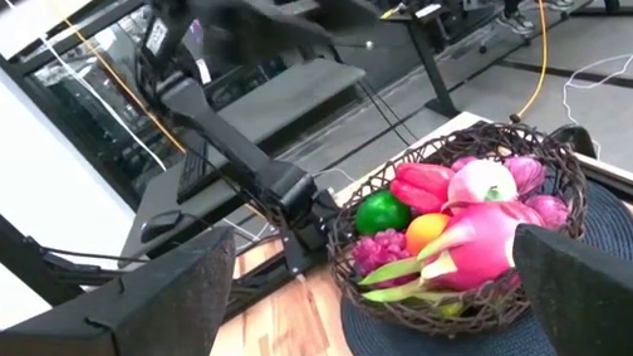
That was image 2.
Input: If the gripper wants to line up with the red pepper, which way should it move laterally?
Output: right
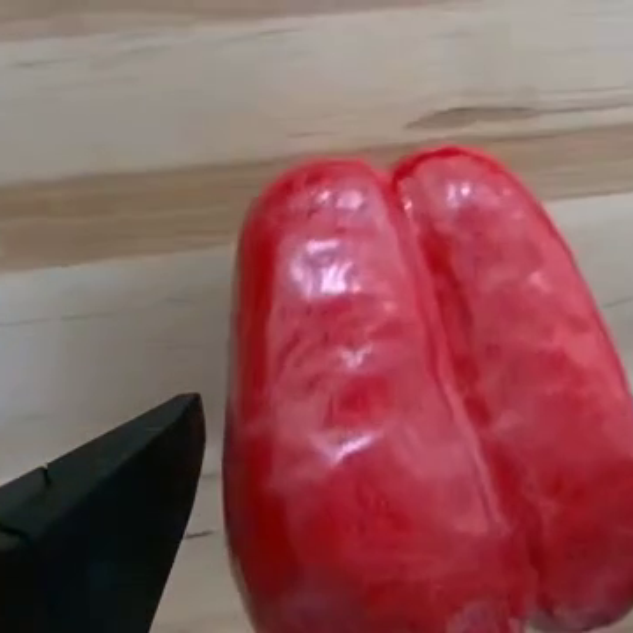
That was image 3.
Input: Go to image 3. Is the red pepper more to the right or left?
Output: right
